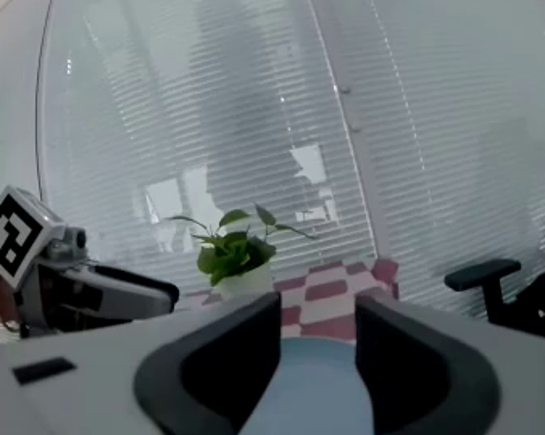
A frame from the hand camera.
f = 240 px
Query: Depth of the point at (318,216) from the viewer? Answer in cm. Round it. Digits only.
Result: 63
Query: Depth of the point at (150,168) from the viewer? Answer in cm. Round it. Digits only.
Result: 68
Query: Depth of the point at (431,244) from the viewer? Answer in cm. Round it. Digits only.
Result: 59
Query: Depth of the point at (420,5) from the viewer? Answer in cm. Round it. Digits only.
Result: 49
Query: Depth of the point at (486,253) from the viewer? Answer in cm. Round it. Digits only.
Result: 57
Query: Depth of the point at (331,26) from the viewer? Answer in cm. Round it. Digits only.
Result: 55
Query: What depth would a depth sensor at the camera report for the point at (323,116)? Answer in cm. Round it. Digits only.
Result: 59
